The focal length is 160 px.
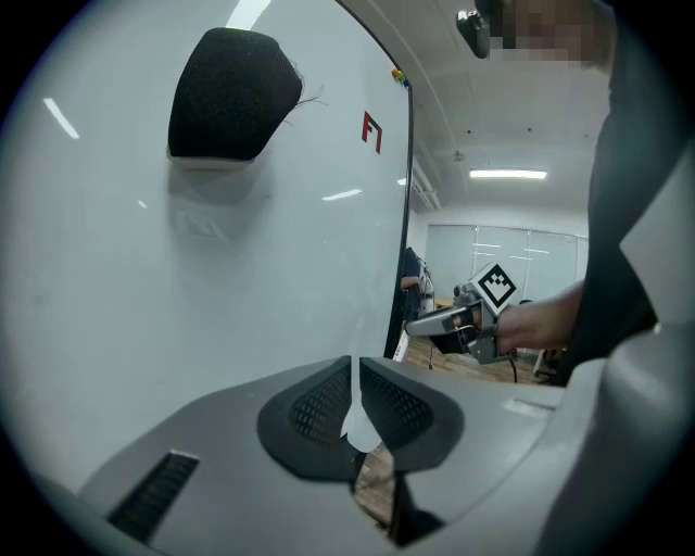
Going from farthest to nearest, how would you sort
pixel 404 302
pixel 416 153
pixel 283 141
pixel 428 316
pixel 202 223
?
pixel 416 153
pixel 404 302
pixel 428 316
pixel 283 141
pixel 202 223

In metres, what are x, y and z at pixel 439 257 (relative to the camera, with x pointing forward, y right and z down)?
(3.381, 1.993, -0.436)

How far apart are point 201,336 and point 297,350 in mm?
94

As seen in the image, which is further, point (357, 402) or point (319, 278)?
point (357, 402)

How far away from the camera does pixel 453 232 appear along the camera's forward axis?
10.395ft

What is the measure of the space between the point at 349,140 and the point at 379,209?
0.353 ft

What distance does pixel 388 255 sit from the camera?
285mm

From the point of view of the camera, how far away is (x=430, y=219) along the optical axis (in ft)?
11.328

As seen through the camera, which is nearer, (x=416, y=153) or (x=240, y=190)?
(x=240, y=190)

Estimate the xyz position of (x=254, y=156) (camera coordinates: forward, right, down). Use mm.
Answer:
(82, -61, -77)

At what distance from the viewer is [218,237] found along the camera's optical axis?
0.314ft

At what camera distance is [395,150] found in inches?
10.16

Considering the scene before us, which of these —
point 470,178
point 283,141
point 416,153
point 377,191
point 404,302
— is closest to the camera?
point 283,141

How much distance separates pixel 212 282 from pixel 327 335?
13.8cm

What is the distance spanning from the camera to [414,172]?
2155 millimetres

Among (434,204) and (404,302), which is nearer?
(404,302)

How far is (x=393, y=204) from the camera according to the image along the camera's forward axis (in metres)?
0.276

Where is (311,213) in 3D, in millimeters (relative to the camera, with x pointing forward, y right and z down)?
(153, -38, -63)

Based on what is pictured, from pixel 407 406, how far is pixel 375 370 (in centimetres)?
2.8

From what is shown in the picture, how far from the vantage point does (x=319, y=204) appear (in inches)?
6.24

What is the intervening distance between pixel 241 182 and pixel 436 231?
4015mm

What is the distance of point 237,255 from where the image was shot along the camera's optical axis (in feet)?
0.355

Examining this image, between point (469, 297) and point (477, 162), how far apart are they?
3388 millimetres
